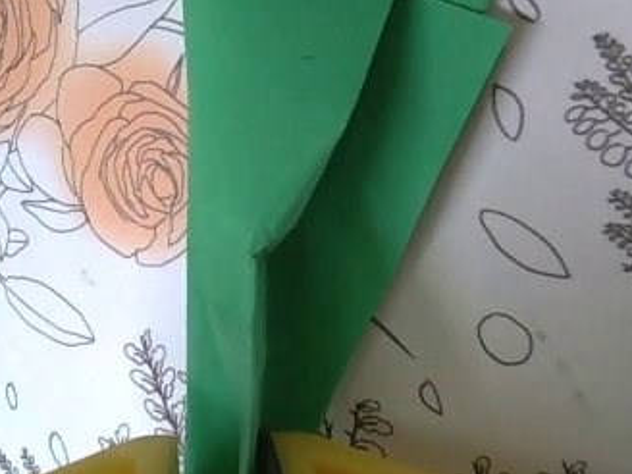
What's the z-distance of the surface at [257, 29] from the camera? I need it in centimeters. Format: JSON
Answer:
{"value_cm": 9.2}
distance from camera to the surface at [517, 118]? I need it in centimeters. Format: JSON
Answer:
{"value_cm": 8.8}
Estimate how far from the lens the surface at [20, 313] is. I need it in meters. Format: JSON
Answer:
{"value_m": 0.123}
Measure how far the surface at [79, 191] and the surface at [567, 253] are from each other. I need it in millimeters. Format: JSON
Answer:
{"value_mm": 71}
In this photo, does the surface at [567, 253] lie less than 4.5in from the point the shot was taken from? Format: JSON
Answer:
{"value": true}
